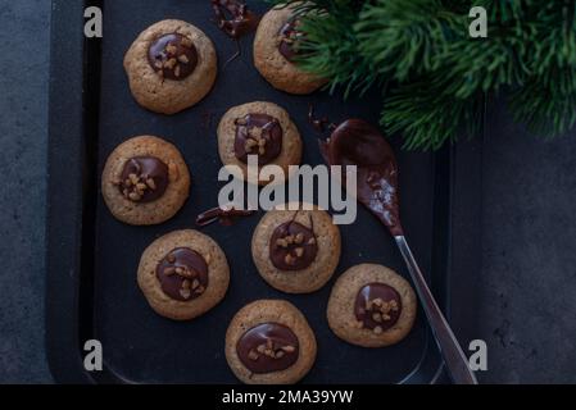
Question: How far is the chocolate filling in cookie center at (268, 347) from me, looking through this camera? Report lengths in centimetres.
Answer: That's 51.9 cm.

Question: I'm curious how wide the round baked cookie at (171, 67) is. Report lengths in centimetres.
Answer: Somewhere near 5.2 cm.

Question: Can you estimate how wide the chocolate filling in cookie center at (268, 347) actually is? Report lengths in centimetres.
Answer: Approximately 3.4 cm.

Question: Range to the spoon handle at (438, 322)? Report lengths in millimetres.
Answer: It's roughly 516 mm from the lens.

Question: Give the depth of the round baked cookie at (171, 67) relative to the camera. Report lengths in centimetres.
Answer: I'd estimate 51.8 cm.

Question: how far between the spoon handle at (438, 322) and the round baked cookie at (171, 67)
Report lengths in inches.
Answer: They're about 8.0 in apart.

